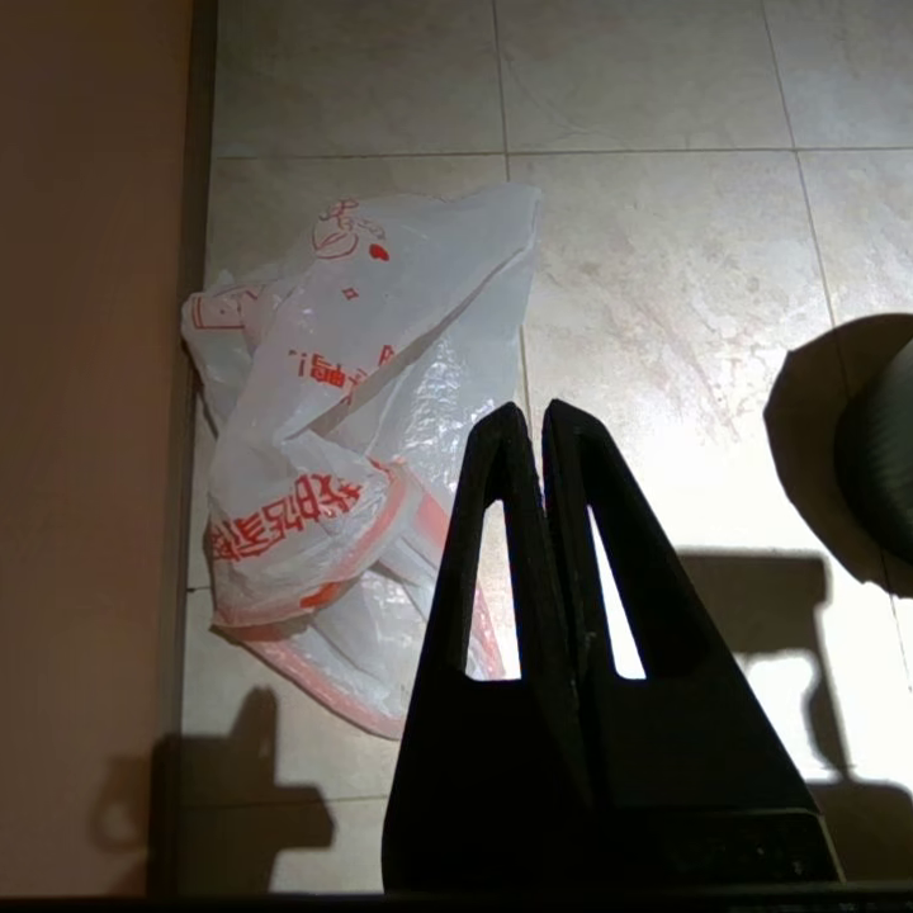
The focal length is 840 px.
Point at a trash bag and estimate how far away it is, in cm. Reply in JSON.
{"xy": [351, 346], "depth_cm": 55.6}
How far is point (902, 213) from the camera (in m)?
0.954
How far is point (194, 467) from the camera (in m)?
0.772
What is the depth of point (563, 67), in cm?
100.5
